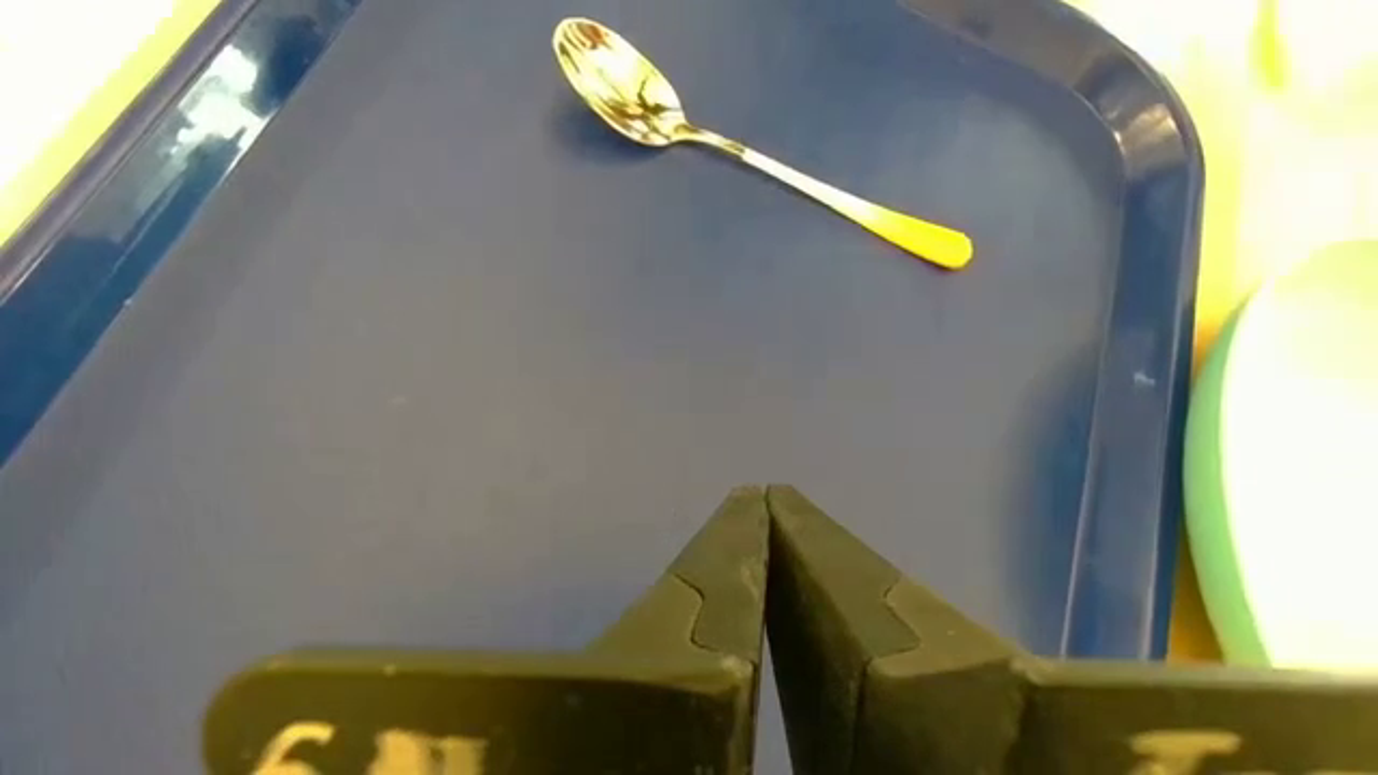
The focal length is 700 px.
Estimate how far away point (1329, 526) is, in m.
0.26
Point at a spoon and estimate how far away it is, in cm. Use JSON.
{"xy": [614, 76], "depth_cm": 23.8}
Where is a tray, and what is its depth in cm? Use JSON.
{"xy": [489, 330], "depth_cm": 22.0}
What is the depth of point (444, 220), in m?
0.23
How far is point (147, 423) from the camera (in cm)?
18.9
